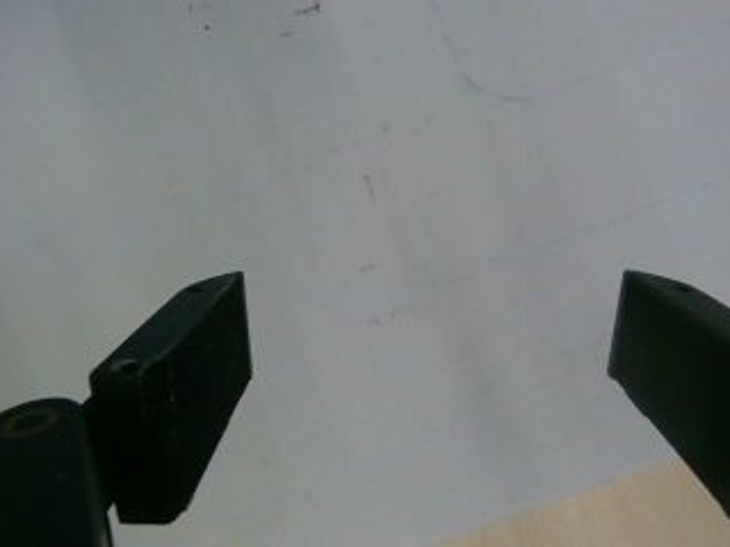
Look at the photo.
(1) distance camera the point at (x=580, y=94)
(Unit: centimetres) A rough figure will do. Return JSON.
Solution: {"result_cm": 24}
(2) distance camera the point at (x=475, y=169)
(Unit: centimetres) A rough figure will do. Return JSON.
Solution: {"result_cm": 24}
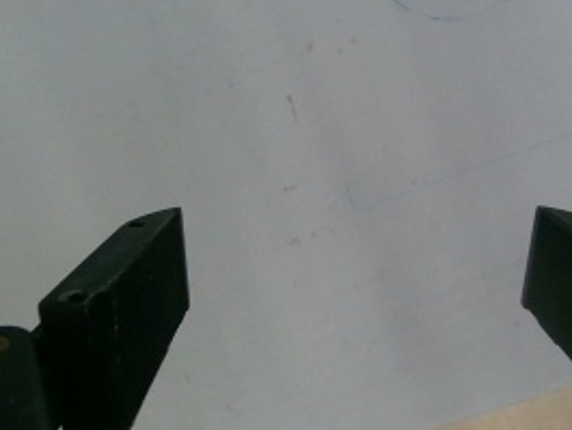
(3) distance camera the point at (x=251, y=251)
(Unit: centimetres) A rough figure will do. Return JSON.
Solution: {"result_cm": 24}
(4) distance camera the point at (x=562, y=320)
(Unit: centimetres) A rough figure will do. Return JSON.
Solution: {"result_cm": 9}
